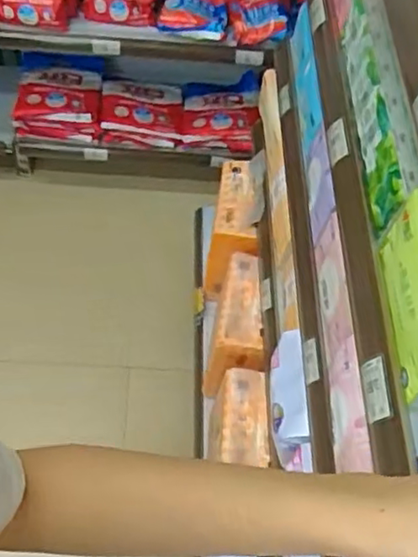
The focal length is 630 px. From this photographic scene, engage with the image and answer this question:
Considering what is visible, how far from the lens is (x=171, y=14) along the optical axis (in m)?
1.34

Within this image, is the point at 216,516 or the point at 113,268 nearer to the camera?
the point at 216,516

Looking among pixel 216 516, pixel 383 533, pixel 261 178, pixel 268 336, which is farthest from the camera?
pixel 261 178

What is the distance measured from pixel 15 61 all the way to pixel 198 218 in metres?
0.63

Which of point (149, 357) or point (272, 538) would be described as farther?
point (149, 357)

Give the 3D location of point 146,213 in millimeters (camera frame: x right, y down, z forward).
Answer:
(-167, -174, 1671)

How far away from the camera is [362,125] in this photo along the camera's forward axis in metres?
0.71

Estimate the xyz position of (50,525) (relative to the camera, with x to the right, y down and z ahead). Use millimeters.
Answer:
(-85, 133, 333)

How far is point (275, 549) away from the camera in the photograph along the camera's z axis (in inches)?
11.89

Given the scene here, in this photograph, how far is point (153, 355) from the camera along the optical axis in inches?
58.05

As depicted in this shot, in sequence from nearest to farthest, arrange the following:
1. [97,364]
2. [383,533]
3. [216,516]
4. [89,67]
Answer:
[383,533] < [216,516] < [97,364] < [89,67]

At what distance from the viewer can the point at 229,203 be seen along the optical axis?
122.5 centimetres

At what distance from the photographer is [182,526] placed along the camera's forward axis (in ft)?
1.02

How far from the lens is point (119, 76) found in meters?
1.67

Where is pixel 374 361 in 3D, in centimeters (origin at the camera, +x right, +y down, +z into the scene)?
(15.3, 7.7, 59.5)

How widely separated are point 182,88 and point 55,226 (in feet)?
1.67

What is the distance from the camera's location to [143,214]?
1670mm

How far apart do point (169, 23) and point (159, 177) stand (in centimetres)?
46.3

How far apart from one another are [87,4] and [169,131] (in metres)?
0.36

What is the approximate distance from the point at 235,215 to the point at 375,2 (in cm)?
49.4

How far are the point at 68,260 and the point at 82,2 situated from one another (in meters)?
0.63

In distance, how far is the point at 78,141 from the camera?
1577 millimetres

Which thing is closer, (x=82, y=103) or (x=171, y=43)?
(x=171, y=43)
